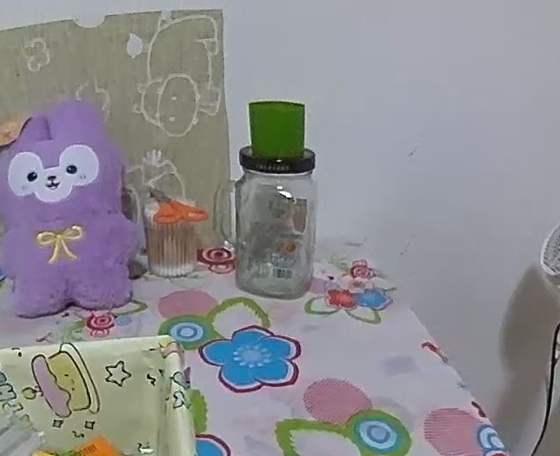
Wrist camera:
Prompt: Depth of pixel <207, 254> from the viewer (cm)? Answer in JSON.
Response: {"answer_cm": 62.3}

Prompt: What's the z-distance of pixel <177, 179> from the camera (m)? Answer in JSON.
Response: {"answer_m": 0.613}

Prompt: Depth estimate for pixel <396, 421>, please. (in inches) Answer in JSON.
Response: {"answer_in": 14.7}

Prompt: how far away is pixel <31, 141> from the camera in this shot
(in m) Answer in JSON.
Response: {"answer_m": 0.504}

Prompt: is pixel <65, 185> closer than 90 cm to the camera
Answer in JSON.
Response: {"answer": true}

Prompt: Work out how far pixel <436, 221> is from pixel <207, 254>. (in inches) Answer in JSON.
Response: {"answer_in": 12.4}

